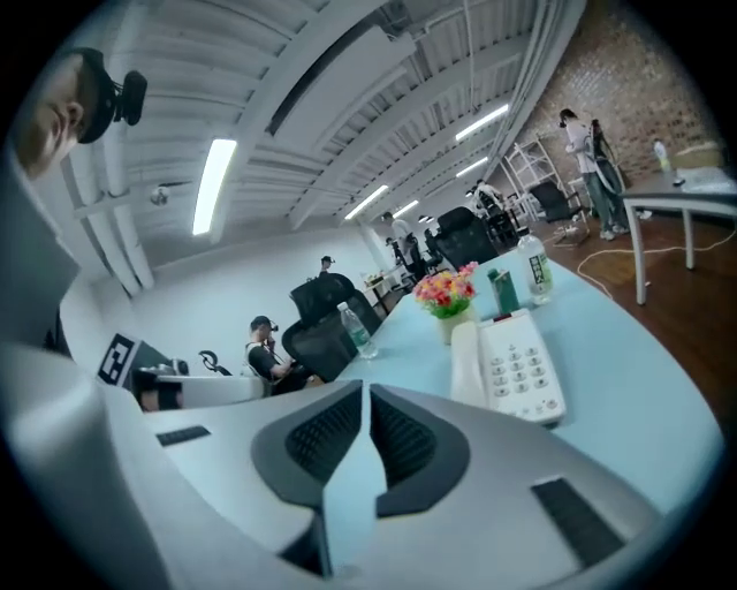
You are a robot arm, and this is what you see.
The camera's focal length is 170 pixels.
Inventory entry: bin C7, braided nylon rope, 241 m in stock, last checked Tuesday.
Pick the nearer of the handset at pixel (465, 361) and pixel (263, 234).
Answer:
The handset at pixel (465, 361).
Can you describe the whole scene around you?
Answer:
A light blue table holds a white telephone, a small pot of bright flowers, clear bottles and a green object, with the gripper's jaws in the foreground. Behind it is a large room with black office chairs, several people, some wearing headgear, and a brick wall on the right. Long bright lights hang from a white ribbed ceiling.
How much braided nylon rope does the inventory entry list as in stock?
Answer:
241 m
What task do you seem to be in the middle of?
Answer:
Probably reaching for items on a tabletop
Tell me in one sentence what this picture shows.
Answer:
A gripper is held over a light blue table with a white push-button telephone, a pot of colourful flowers and some bottles, in a large room with people in the background.
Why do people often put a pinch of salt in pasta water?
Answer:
To season the pasta
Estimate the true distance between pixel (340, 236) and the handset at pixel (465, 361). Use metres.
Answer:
4.43 m.
